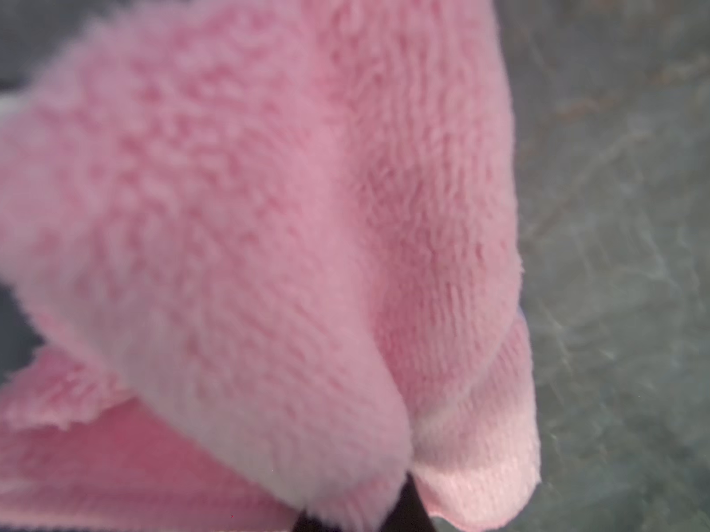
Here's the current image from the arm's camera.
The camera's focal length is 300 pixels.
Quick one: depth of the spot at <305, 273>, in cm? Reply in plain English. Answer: Roughly 7 cm from the viewpoint.
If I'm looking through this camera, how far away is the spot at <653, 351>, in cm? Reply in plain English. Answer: About 11 cm from the camera.
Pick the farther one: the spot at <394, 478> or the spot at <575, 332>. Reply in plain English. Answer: That's the spot at <575, 332>.
